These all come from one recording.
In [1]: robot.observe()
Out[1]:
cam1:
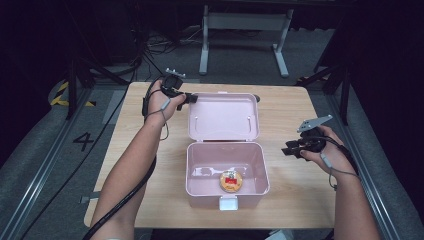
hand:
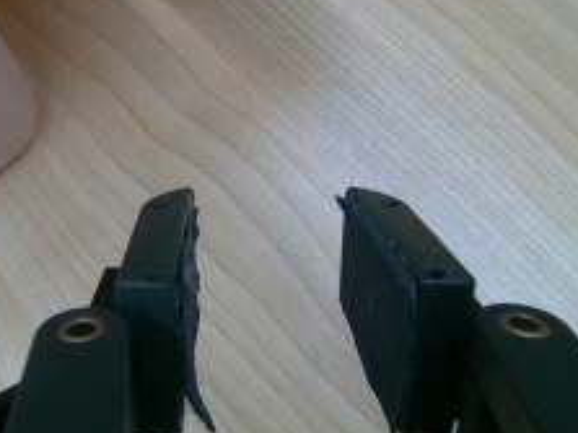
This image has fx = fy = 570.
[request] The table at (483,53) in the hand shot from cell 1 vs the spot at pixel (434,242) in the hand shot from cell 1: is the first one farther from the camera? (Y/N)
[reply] Y
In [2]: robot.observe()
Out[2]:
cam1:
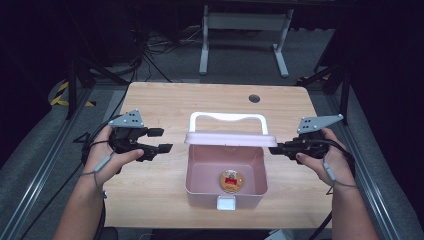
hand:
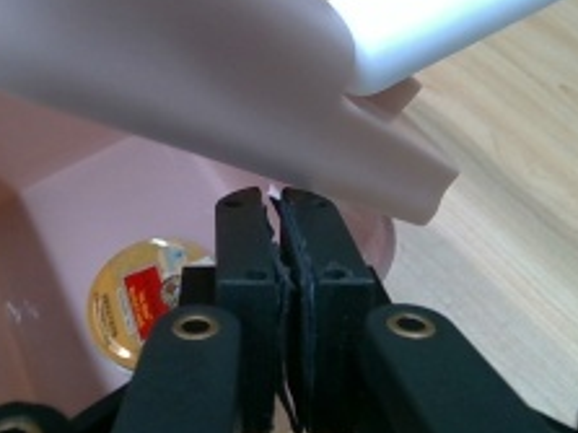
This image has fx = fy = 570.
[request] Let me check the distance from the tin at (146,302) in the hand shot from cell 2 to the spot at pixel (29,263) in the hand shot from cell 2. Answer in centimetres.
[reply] 8.7 cm
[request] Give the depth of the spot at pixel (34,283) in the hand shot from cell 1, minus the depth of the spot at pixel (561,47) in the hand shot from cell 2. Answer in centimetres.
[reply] -21.1 cm
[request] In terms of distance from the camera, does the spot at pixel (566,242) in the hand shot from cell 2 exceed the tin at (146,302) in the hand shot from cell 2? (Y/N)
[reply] Y
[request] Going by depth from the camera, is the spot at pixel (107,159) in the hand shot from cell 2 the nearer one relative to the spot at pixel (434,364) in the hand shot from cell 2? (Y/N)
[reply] N
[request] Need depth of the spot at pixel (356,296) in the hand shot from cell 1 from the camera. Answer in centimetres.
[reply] 9.7 cm
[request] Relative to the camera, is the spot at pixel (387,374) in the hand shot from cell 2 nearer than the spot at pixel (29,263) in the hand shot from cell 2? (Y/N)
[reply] Y
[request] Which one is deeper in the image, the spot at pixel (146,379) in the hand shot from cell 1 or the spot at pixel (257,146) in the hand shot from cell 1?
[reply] The spot at pixel (257,146) in the hand shot from cell 1
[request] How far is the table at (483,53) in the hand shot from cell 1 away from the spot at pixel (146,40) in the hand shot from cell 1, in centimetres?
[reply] 12.7 cm
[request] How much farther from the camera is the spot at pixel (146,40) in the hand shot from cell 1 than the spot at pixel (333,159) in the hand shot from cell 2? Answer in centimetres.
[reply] 9.0 cm
